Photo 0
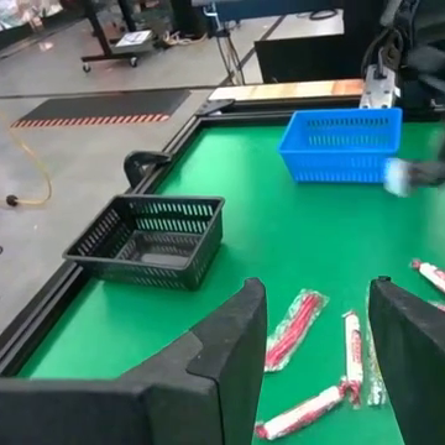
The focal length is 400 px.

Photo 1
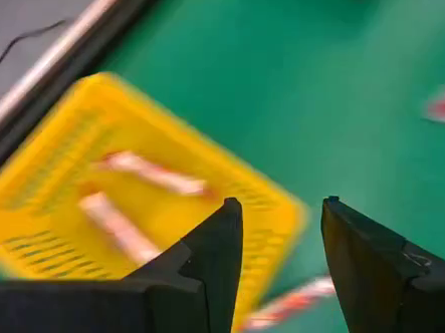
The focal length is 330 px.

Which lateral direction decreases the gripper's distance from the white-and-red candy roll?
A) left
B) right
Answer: A) left
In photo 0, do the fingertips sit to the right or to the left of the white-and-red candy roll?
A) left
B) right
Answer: A) left
